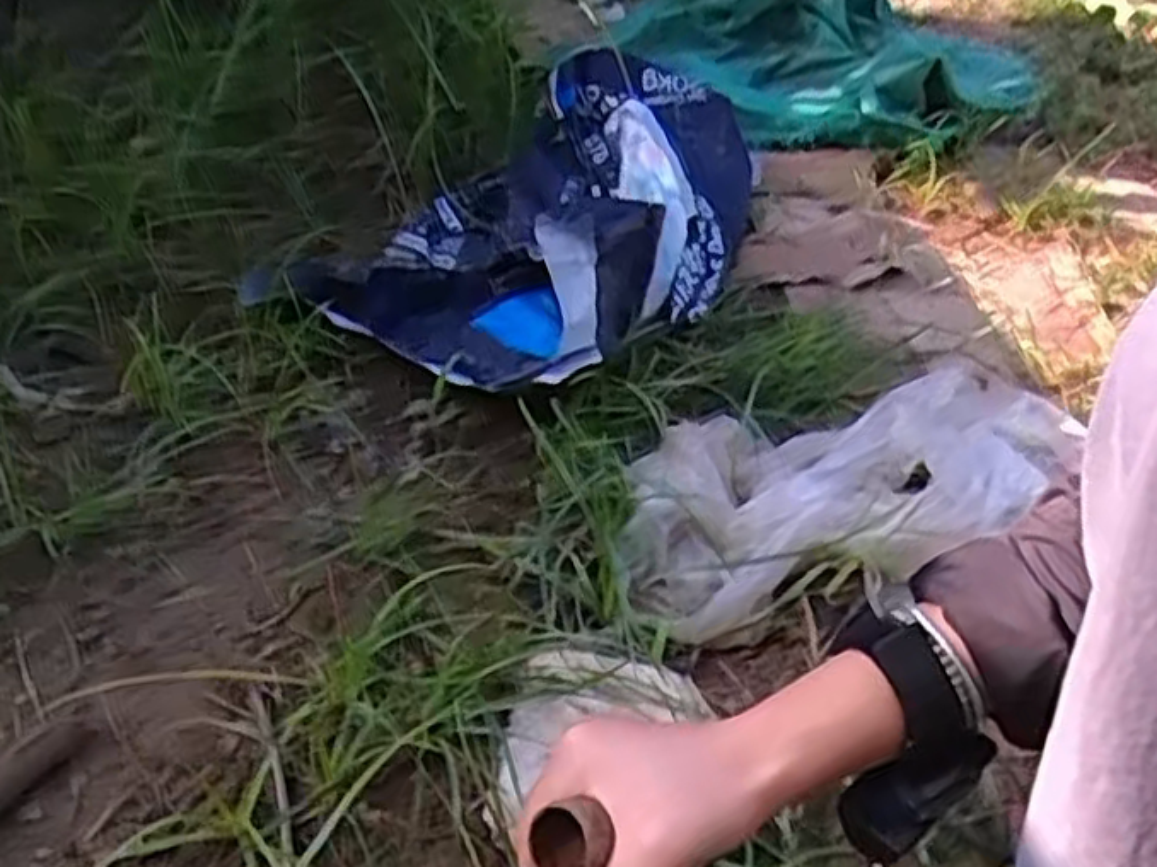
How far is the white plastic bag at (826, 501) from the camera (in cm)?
77.3
